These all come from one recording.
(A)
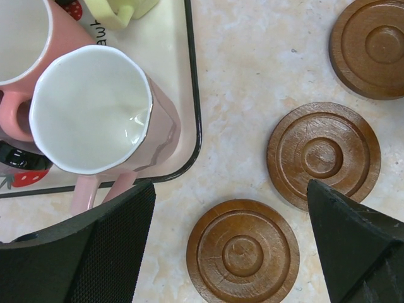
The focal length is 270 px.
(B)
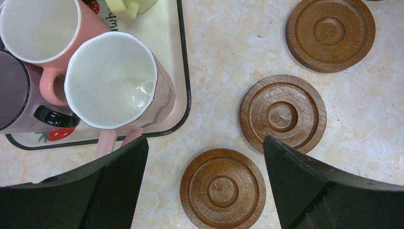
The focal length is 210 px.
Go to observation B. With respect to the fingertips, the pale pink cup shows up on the left side of the frame.
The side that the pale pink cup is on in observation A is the left.
